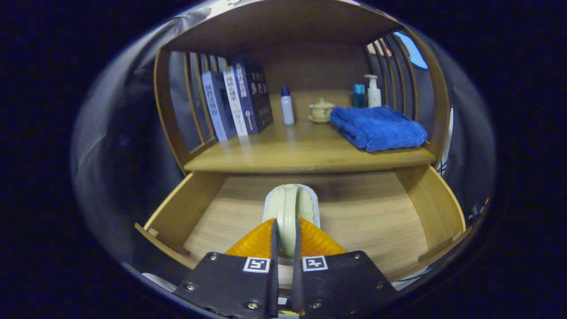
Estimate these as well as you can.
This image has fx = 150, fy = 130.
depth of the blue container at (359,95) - 347mm
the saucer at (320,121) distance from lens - 390mm
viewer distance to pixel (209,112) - 347mm
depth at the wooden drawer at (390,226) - 198mm
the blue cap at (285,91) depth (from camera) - 380mm
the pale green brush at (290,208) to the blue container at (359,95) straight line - 413mm
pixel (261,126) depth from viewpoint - 417mm
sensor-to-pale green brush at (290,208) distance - 146mm
